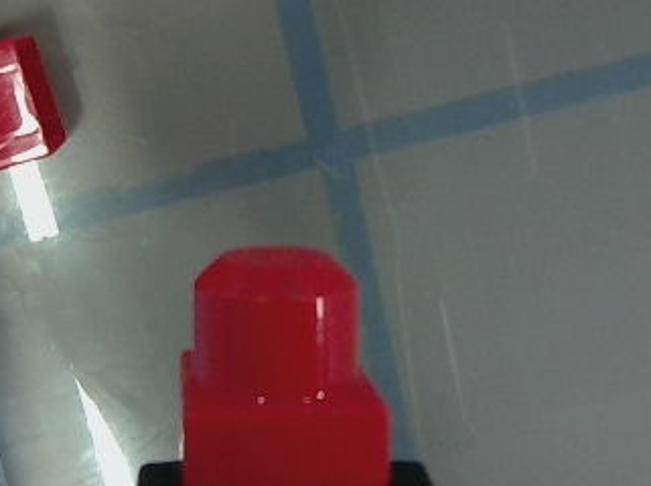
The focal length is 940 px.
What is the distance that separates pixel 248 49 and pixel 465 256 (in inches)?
3.56

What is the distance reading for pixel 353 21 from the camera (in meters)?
0.27

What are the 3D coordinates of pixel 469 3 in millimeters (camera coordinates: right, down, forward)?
(41, -69, 273)

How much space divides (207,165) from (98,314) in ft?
0.18

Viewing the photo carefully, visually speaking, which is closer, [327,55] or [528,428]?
[327,55]

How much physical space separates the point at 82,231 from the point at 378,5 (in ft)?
0.35

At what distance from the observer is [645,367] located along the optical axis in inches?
12.23

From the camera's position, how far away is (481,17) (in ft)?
0.90

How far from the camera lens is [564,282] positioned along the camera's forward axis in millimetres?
299

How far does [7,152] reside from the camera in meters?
0.23

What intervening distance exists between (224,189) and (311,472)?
0.14 m

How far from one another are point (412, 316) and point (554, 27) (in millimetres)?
95

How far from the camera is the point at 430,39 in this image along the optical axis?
0.896ft

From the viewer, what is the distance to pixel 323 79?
0.27m

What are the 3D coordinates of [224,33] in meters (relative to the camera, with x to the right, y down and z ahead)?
(-0.028, -0.059, 0.261)

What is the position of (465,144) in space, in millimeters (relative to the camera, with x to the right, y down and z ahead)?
(41, -29, 283)

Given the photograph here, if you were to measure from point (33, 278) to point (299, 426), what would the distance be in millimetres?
154

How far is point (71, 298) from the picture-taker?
0.27 metres

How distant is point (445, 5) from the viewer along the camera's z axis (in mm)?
272
